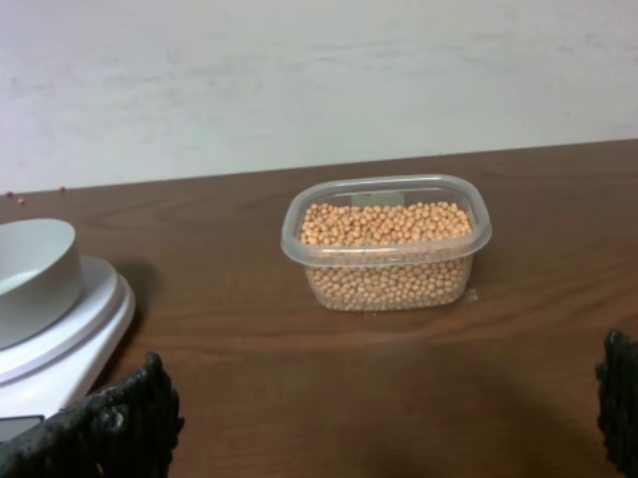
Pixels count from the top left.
Is the bowl at x=16, y=259 or the scale at x=20, y=383 nearer my end effector?
Answer:
The scale
